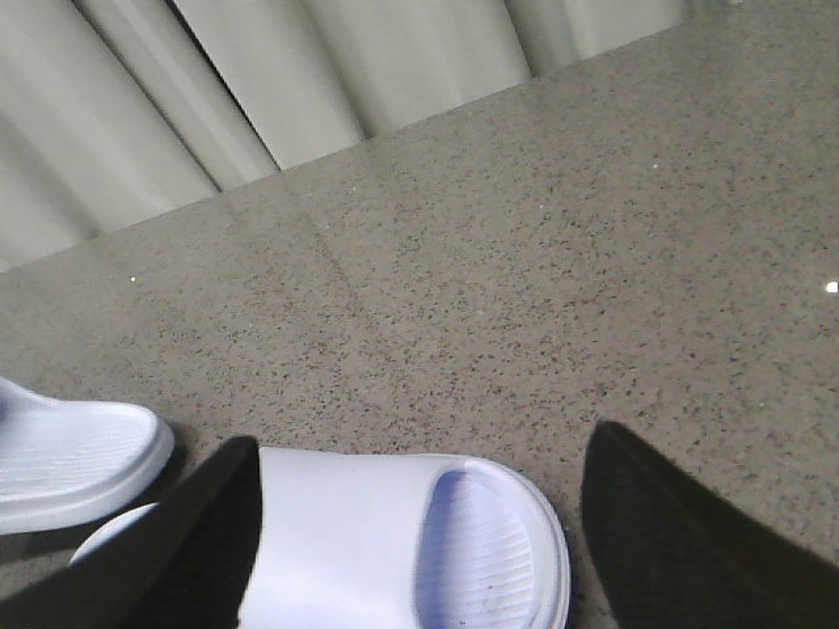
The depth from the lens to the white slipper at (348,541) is 234 millimeters.
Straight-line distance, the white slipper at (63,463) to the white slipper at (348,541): 214 millimeters.
